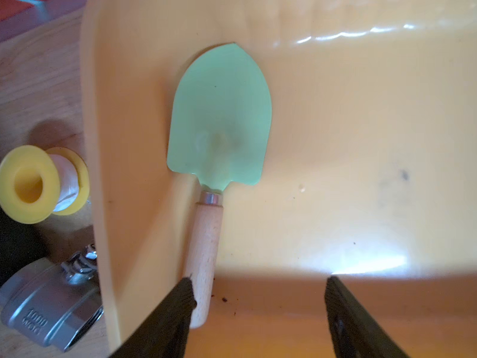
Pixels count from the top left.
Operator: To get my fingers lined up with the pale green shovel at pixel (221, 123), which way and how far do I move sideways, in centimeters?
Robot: Left: 2.6 centimeters
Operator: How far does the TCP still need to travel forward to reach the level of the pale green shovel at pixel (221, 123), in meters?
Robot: 0.080 meters
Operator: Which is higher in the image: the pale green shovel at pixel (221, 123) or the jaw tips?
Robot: The pale green shovel at pixel (221, 123)
